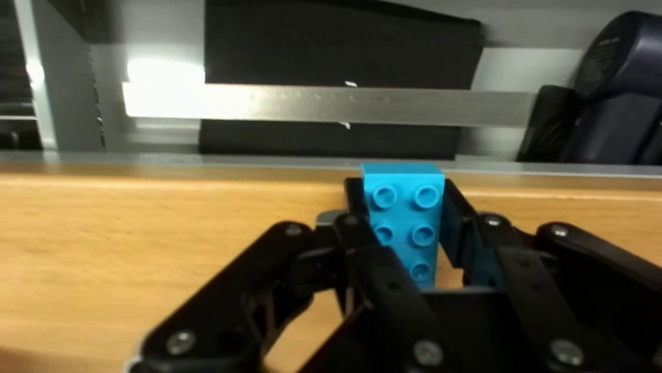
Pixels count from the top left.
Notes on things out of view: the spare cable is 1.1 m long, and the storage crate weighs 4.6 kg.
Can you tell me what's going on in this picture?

A black robotic gripper holds a light blue toy brick in front of a wooden edge, with an open grey drawer containing a metal strip and some dark items behind it.

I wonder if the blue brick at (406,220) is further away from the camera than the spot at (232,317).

yes

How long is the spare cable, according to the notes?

The spare cable is 1.1 m long.

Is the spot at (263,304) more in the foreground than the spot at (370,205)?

yes

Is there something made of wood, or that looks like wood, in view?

Yes, it looks like wood

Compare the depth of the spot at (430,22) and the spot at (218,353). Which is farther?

spot at (430,22)

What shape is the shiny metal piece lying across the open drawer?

A long, thin, flat strip

